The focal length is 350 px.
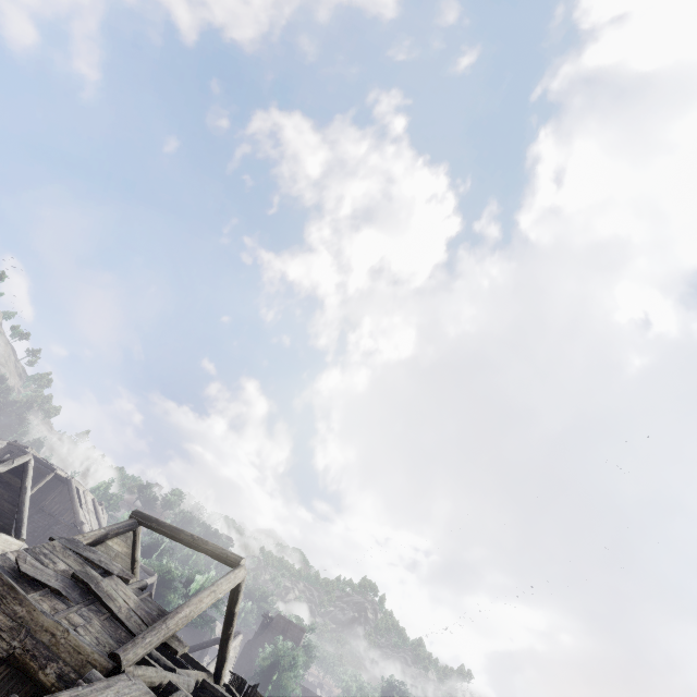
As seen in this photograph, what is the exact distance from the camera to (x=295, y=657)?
35.1m

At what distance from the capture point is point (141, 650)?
7.61 m

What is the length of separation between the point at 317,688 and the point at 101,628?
293 ft

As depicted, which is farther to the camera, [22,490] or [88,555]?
[22,490]

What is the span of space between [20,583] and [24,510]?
13.1m

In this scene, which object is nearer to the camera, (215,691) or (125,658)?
(125,658)

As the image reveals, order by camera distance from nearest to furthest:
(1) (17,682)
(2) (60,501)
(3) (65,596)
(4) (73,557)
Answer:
1. (1) (17,682)
2. (3) (65,596)
3. (4) (73,557)
4. (2) (60,501)

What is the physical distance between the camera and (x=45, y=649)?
7.22 m

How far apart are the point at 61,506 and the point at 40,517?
5.23ft

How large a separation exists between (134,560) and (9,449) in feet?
107

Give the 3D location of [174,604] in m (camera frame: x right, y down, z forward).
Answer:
(-17.83, 26.33, 35.78)

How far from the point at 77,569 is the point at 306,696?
150 ft

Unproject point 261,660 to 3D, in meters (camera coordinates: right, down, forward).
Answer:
(-8.44, 30.41, 33.97)

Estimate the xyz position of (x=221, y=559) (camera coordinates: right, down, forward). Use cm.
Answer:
(-443, 736, 1218)

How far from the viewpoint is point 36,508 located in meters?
32.4

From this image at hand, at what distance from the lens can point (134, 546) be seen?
13.5 metres

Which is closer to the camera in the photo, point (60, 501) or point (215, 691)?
point (215, 691)

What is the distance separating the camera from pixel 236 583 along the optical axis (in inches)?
448

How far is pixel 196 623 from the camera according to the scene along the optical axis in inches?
1480

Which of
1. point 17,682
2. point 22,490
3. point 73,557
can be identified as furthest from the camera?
point 22,490

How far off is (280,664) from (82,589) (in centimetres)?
3697

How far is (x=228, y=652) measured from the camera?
12.7 meters

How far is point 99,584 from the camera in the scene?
9.01 metres
